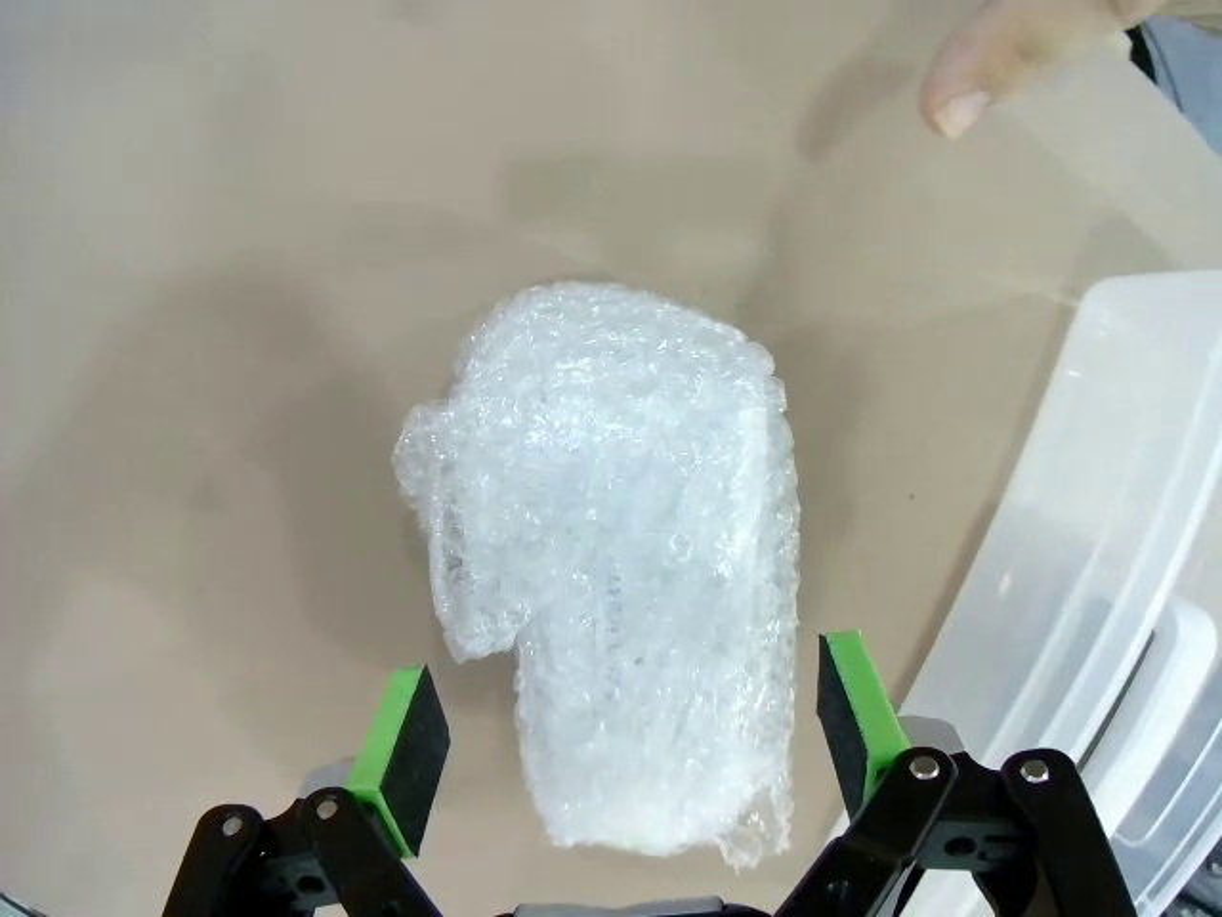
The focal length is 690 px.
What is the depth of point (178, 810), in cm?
22.7
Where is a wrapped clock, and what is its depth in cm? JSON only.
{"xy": [613, 554], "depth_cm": 13.8}
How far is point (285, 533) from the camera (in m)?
0.204
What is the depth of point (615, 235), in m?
0.196
